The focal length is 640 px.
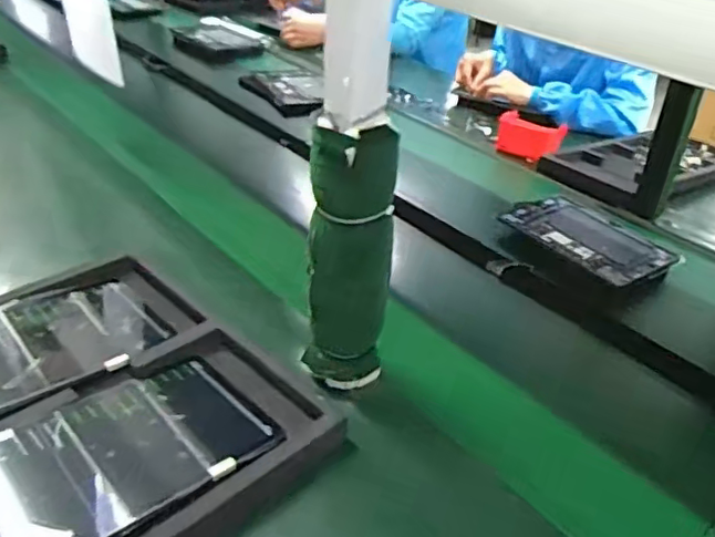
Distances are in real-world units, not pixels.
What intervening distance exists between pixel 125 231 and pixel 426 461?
0.856m

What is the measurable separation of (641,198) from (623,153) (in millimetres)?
235

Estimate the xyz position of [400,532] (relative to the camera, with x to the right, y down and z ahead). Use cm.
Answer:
(4.4, 25.9, 61.9)

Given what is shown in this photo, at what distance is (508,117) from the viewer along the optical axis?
133.7 centimetres

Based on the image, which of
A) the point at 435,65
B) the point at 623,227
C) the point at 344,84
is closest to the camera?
the point at 344,84

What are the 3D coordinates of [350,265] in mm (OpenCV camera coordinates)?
(-4, -3, 626)

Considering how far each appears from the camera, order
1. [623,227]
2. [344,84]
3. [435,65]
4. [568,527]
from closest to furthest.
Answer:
1. [344,84]
2. [568,527]
3. [623,227]
4. [435,65]

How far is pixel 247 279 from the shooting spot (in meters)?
0.888

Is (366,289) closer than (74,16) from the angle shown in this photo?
Yes

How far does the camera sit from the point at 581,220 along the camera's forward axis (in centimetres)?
102.8

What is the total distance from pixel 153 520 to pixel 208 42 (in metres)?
1.425

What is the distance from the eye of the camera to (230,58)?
1.793 m

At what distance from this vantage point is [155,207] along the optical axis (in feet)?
4.156

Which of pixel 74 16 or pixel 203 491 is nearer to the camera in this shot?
pixel 203 491

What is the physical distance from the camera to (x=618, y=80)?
1.466 metres

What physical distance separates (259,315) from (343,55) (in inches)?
15.29

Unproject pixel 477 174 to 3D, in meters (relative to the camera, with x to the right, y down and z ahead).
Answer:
(0.241, -0.184, 1.249)

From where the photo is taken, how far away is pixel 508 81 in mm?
1486

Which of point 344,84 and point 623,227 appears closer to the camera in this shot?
point 344,84

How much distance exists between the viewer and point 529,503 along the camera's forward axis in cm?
63.1

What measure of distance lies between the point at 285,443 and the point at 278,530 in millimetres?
80

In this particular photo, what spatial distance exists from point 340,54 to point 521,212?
60.2 centimetres

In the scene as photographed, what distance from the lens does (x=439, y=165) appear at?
1232 millimetres
